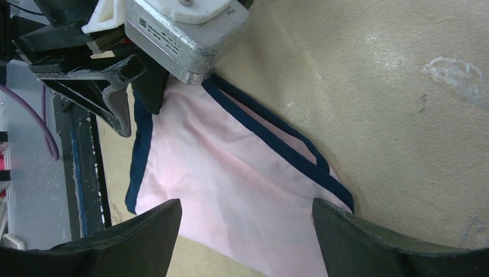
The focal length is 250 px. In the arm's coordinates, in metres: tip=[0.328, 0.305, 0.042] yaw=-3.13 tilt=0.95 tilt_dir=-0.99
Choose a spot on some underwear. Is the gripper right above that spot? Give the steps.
Underwear: at (223, 158)
Spot straight below the gripper: (274, 194)
Error right in the image ≈ -0.048 m
Error up in the image ≈ 0.024 m
Image right, in the arm's axes = (cos(yaw), sin(yaw)) = (cos(-3.13), sin(-3.13)) = (-1.000, -0.012)
Image up, in the arm's axes = (-sin(yaw), cos(yaw)) = (0.012, -1.000)
Move = error right * image right + error up * image up = -0.048 * (-1.000, -0.012) + 0.024 * (0.012, -1.000) = (0.048, -0.023) m
New position = tip + move = (0.328, 0.305) + (0.048, -0.023) = (0.376, 0.282) m
Length of the move = sqrt(0.048^2 + (-0.023)^2) = 0.053 m
Lined up (within 0.02 m)? 0.053 >= 0.02, so no
